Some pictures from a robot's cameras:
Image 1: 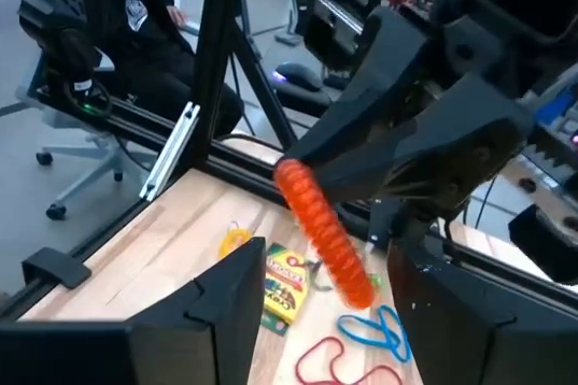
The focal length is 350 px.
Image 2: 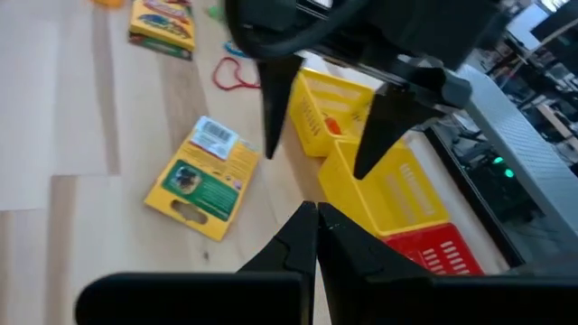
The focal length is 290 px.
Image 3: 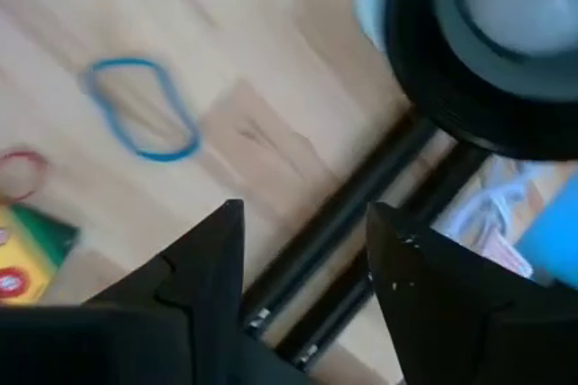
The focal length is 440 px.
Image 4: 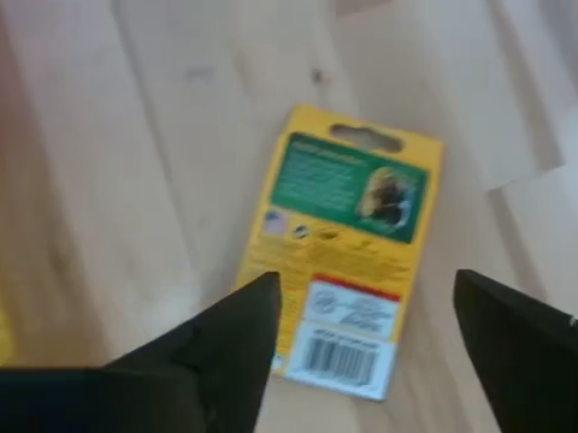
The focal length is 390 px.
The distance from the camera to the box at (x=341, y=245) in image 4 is 161 mm.
